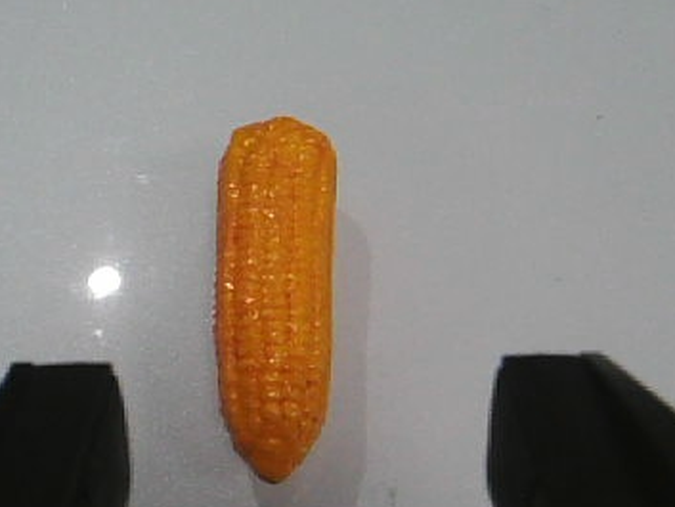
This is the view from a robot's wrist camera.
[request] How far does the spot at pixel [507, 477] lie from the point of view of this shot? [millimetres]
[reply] Depth: 110 mm.
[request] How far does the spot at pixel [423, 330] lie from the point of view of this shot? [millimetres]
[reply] Depth: 356 mm.
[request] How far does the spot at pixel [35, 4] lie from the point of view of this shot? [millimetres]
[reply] Depth: 444 mm.
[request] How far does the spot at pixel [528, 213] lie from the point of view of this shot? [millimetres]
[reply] Depth: 382 mm.
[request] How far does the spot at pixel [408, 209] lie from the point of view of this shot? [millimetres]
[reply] Depth: 383 mm.
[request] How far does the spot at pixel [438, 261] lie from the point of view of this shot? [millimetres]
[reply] Depth: 371 mm.
